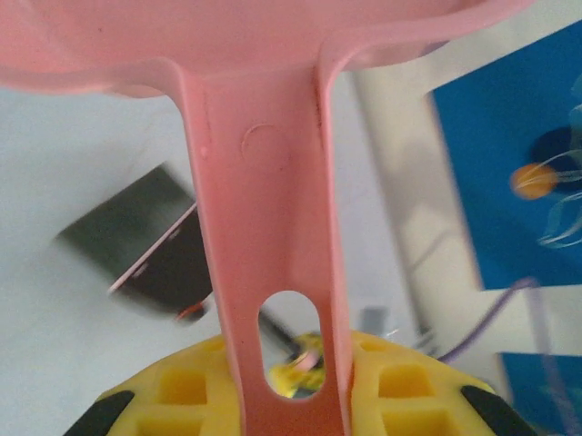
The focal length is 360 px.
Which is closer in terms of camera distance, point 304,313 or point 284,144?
point 284,144

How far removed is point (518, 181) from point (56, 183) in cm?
71.1

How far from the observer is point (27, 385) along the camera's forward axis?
0.307 m

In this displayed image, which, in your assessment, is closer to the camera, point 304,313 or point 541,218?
point 304,313

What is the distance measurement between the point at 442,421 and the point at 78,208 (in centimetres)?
39.3

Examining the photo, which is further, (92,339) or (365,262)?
(365,262)

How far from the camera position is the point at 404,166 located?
78.9 cm

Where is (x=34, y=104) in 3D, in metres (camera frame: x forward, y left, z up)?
(0.355, 0.258, 0.113)

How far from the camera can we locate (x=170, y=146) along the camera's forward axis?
0.452m

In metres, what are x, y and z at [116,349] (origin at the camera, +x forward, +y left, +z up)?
(0.361, 0.178, -0.134)

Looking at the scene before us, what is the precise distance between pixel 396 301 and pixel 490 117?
1.309 feet

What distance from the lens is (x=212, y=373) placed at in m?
0.072

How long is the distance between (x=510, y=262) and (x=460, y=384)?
72.1 cm

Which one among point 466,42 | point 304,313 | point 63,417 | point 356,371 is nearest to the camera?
point 356,371

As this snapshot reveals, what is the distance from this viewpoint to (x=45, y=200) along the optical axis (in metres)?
0.345

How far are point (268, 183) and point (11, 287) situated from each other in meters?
0.349

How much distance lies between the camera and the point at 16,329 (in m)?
0.310

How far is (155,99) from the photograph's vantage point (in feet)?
1.482

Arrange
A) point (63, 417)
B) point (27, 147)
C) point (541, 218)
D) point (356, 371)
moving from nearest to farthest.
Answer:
point (356, 371) < point (63, 417) < point (27, 147) < point (541, 218)

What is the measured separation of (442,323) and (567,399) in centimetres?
23.7

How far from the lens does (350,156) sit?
732 mm

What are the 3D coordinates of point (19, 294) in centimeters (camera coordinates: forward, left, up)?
(31.7, 24.3, -6.9)

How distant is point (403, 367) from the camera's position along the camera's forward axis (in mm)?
70
